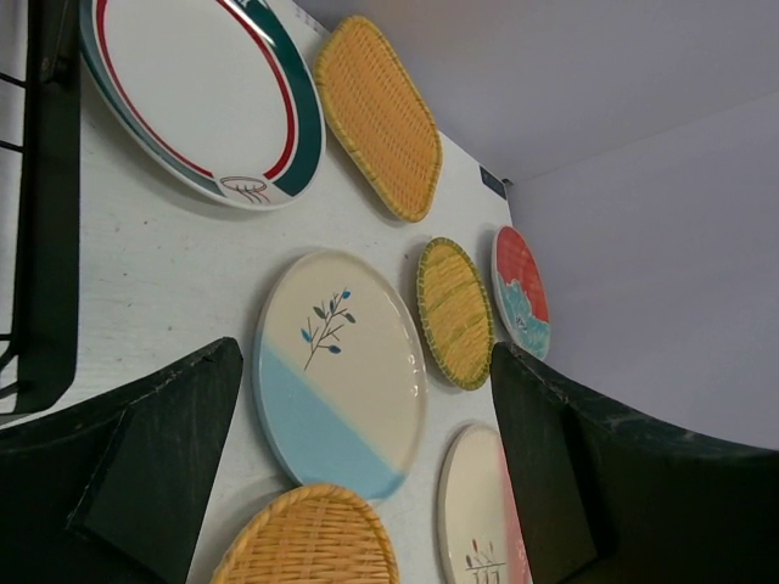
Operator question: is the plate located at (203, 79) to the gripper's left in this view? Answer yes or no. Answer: Yes
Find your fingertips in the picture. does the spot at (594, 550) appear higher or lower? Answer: Lower
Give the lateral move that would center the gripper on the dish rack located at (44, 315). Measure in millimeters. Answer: 129 millimeters left
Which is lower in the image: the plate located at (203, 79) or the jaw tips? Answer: The jaw tips
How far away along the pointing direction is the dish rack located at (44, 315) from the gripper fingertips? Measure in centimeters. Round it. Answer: 3 centimeters
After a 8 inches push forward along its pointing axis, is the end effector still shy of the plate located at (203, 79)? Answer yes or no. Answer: Yes
